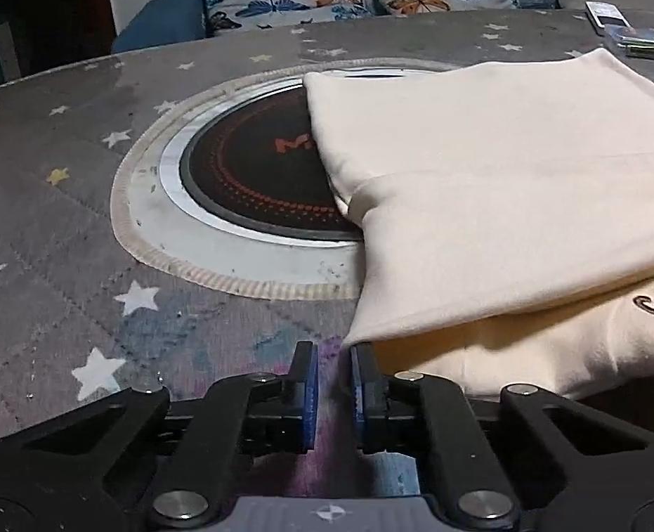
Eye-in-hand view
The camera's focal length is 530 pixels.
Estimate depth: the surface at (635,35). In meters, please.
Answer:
0.462 m
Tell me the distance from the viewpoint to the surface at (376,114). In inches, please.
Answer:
13.6 in
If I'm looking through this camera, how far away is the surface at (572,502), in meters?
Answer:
0.060 m
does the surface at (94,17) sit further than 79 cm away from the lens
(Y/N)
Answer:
Y
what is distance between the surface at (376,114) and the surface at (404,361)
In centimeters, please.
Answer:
22.4 cm
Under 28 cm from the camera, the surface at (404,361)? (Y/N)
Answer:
Y
